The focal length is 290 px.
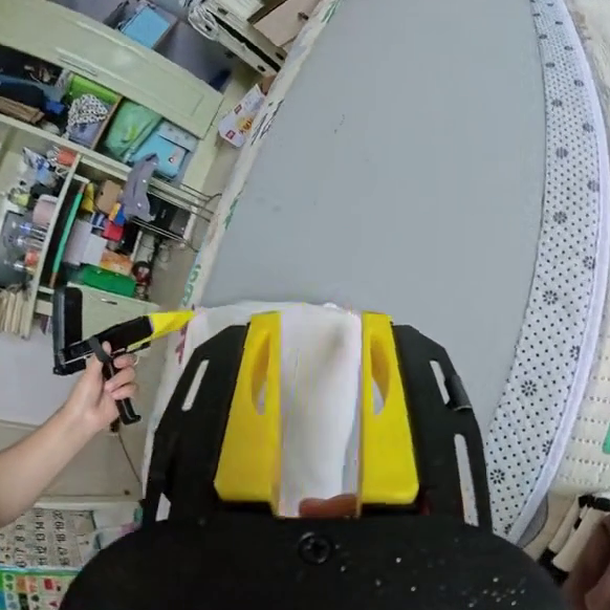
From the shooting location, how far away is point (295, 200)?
0.37m

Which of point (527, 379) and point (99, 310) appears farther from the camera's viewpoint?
point (99, 310)

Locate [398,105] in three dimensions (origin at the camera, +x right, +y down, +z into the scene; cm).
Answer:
(10.7, -23.8, 29.5)

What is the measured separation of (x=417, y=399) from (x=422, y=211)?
21.3cm

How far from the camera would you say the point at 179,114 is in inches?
68.17

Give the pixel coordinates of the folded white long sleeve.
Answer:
(319, 409)

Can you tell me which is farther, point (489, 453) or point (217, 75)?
point (217, 75)

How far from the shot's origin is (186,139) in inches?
74.78

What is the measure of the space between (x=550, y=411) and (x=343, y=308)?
187mm

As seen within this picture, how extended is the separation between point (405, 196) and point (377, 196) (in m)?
0.03

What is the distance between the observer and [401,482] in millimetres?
57

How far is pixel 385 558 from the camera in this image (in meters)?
0.04

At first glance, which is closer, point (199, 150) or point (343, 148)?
point (343, 148)

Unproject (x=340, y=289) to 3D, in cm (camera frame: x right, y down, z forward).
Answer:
(3.3, -1.5, 27.7)

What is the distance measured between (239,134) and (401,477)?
1931 mm

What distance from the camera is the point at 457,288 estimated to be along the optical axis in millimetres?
205

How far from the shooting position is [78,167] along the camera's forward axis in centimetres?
145.9

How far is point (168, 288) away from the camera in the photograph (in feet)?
6.50

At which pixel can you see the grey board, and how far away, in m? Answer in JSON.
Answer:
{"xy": [413, 126], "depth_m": 0.273}
